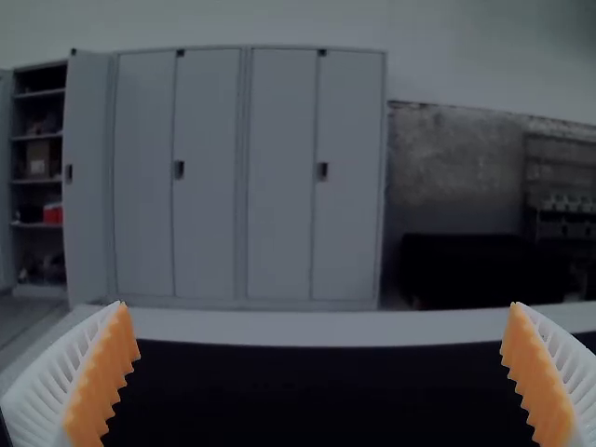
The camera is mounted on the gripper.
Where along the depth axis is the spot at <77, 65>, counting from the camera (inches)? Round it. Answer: 115 inches.
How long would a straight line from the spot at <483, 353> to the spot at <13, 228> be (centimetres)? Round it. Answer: 398 centimetres.
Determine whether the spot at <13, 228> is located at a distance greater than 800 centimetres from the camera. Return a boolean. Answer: False
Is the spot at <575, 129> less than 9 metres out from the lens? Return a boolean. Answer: True
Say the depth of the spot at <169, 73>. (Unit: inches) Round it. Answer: 132 inches.
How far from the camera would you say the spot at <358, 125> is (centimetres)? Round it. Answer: 350 centimetres.
